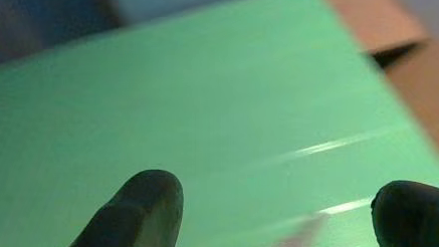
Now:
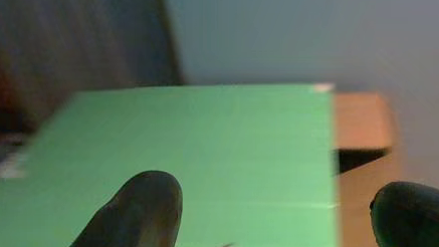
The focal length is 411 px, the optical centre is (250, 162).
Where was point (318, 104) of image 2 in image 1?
[312, 8]
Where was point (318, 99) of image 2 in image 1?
[309, 2]
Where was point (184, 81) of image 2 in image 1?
[123, 22]
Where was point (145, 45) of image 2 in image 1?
out of view
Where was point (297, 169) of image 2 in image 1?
[341, 94]
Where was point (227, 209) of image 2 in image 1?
[285, 174]
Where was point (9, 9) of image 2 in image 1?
out of view
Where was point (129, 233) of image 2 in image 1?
on the gripper
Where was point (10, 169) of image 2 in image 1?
out of view
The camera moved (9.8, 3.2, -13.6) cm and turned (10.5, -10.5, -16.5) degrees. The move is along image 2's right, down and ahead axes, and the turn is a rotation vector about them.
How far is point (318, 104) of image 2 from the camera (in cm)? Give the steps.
Match in image 1: (312, 8)
Lens distortion: small
With the camera's turn undone = (312, 8) rotated by (-10.5, 10.5, 16.5) degrees = (418, 117)
Disparity in x = 418 - 318 = 100 px
Pixels from centre = 418 - 250 = 168 px
Depth = (focal length × move right - pixels from centre × move ahead) / disparity = (411 × 9.8 - 168 × (-13.6)) / 100 = (4027.8 - (-2284.8)) / 100 = 6312.6 / 100 = 63.1 cm
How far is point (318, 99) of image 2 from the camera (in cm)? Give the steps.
Match in image 1: (309, 2)
Lens distortion: small
With the camera's turn undone = (309, 2) rotated by (-10.5, 10.5, 16.5) degrees = (416, 111)
Disparity in x = 416 - 318 = 98 px
Pixels from centre = 416 - 250 = 166 px
Depth = (focal length × move right - pixels from centre × move ahead) / disparity = (411 × 9.8 - 166 × (-13.6)) / 98 = (4027.8 - (-2257.6)) / 98 = 6285.4 / 98 = 64.1 cm
